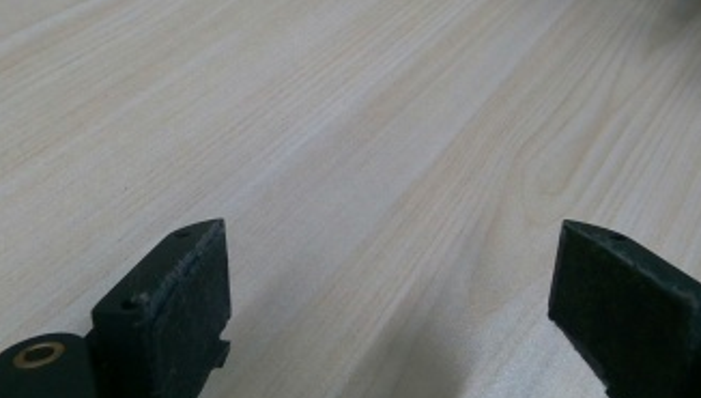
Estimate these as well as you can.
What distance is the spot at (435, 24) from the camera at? 18.7 centimeters
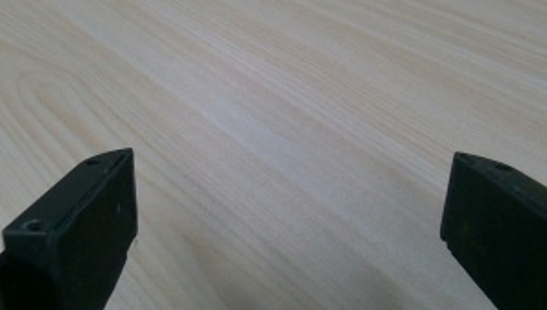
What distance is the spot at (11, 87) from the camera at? 17.4 centimeters
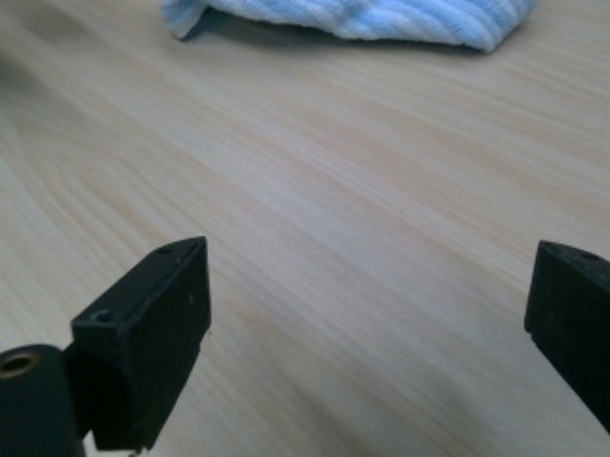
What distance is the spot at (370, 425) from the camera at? 12.0 centimeters
